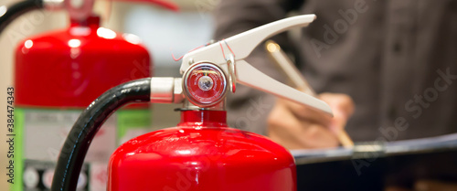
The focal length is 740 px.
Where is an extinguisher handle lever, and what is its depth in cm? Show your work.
Location: (248, 72)
Edges: (185, 54), (328, 105)
Span in the image = √((328 − 185)² + (105 − 54)²) = 152 px
Actual span ≈ 12.5 cm
Distance = focal length × actual span ÷ span in the image = 740 × 12.5 ÷ 152 = 60.9 cm
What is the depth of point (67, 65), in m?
0.71
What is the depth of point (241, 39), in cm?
61.6
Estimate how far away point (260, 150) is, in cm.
57.8
